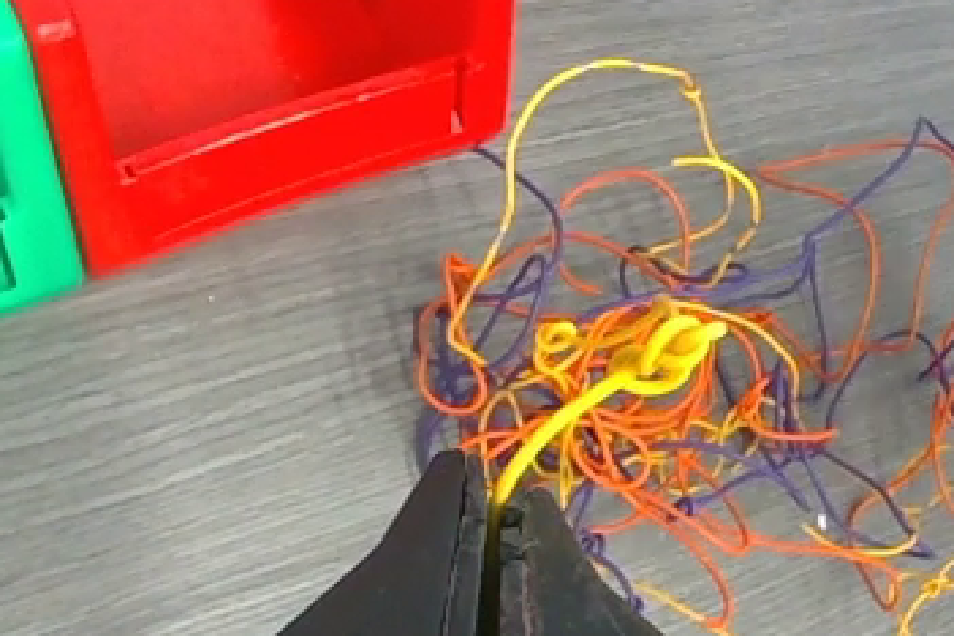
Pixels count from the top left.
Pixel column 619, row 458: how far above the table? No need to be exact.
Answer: Its height is 0 mm.
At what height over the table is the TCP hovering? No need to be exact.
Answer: The tips are 176 mm up.
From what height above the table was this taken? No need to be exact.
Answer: It's 315 mm up.
